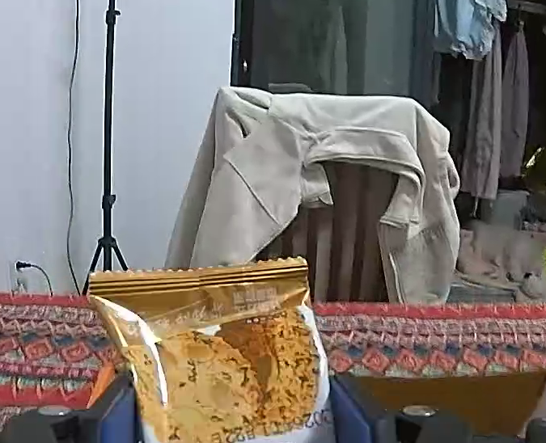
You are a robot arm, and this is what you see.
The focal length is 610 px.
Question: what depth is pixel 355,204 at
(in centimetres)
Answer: Roughly 125.3 cm.

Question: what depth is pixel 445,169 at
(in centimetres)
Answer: Roughly 122.9 cm.

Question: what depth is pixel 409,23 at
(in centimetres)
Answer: Roughly 202.2 cm.

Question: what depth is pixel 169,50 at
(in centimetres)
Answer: Roughly 180.4 cm.

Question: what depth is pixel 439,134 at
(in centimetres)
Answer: Roughly 122.8 cm.

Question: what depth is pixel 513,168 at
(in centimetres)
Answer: Roughly 331.4 cm.

